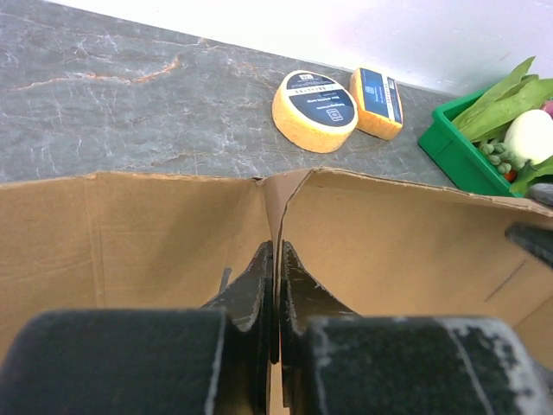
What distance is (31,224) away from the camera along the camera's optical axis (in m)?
0.138

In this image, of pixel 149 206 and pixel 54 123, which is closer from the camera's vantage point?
pixel 149 206

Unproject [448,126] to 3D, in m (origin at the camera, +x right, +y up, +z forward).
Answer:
(0.226, 0.111, 0.458)

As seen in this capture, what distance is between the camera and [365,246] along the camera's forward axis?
0.196 metres

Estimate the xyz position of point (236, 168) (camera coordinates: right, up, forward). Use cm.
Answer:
(-5.0, 4.4, 37.1)

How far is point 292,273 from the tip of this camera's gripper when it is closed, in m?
0.043

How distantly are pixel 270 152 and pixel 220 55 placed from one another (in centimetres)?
17.1

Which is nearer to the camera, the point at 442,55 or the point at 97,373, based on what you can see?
the point at 97,373

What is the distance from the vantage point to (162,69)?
0.411m

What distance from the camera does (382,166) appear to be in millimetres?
460

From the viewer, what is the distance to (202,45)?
46.1 cm

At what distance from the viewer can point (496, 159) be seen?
1.414ft

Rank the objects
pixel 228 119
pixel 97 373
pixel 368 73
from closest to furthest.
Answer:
pixel 97 373 < pixel 228 119 < pixel 368 73

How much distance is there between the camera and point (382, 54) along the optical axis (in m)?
0.579

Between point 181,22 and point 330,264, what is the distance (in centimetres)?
43.1

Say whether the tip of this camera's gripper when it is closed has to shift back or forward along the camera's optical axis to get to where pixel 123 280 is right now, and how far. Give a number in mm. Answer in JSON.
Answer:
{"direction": "forward", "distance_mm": 19}

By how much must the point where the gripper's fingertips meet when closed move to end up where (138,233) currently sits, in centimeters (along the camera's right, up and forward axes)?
(-6.3, 0.8, 0.6)

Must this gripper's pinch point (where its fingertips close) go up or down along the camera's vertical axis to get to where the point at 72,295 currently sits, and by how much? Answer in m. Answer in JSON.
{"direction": "down", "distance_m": 0.023}

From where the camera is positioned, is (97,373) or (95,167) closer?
(97,373)

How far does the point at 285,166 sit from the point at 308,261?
0.224 meters

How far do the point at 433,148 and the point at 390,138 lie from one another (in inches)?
2.68

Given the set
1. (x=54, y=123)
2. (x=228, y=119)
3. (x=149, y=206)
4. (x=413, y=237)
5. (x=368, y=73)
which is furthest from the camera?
(x=368, y=73)

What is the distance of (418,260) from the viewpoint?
21.7 centimetres

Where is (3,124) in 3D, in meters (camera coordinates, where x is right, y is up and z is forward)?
(-0.252, 0.075, 0.303)

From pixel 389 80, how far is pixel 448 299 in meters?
0.377

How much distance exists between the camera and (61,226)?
0.467ft

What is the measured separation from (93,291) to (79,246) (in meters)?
0.029
